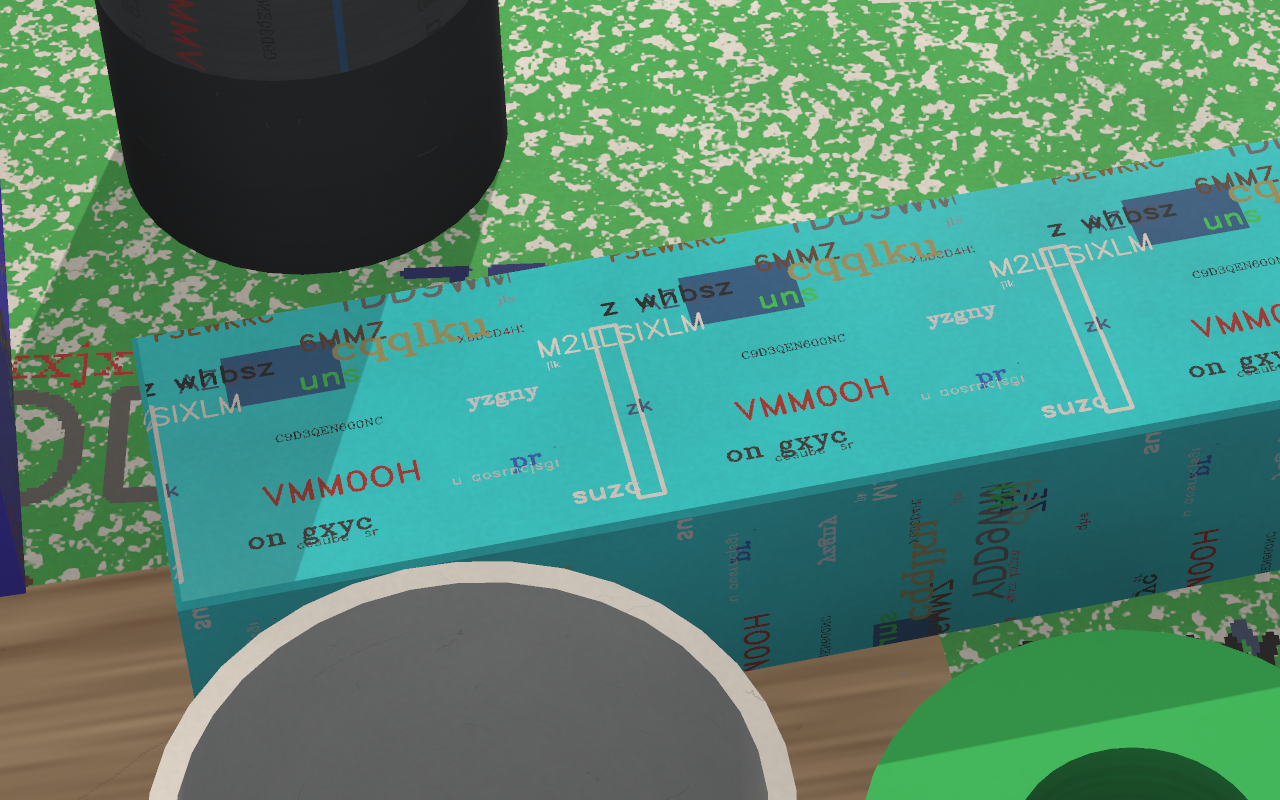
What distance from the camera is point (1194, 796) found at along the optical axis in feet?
1.49

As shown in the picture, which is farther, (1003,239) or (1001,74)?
(1001,74)

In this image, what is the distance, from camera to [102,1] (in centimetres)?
51.5

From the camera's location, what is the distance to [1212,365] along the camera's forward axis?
1.543ft

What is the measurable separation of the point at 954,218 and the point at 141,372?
0.11 metres

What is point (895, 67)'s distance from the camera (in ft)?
1.85

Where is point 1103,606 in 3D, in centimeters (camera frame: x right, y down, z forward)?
(6.4, 2.8, 49.0)

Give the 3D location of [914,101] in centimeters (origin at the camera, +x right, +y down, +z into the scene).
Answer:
(4.3, -4.7, 55.8)

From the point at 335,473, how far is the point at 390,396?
1.5 cm

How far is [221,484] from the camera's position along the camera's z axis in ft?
1.51

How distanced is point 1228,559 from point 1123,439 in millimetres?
35

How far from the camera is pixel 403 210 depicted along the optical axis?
1.745ft

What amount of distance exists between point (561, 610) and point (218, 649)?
0.252 ft

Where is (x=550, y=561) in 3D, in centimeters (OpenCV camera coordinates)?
(-1.1, 2.1, 45.7)

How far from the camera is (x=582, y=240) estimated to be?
0.54 meters

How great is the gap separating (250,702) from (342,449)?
3.20 inches

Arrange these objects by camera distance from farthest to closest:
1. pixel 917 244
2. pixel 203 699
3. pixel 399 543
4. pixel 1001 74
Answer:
pixel 1001 74
pixel 917 244
pixel 399 543
pixel 203 699

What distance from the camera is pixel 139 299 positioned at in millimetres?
533

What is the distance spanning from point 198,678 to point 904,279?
0.11 m

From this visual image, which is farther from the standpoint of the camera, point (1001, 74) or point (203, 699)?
point (1001, 74)

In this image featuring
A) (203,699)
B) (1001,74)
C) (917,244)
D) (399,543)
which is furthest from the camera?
(1001,74)

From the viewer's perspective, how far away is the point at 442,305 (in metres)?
0.48
